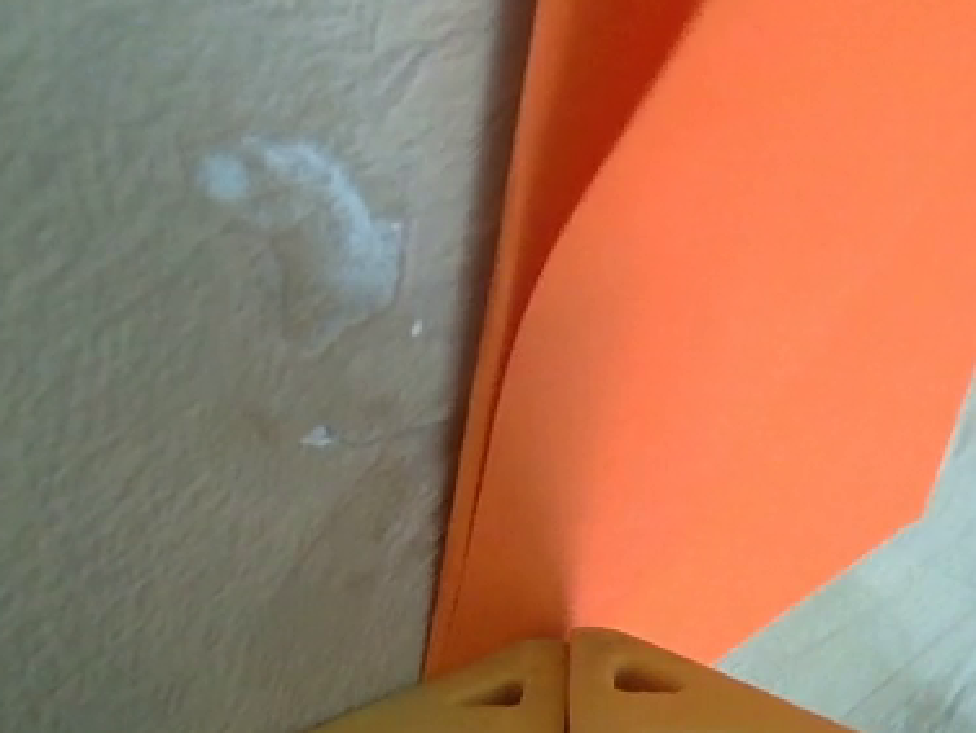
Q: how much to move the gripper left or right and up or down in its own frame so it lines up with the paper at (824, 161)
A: You'd move 2.3 cm to the right and 4.4 cm up.
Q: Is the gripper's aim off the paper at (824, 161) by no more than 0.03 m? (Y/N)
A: N
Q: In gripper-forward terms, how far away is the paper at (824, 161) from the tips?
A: About 1.7 cm, forward only.
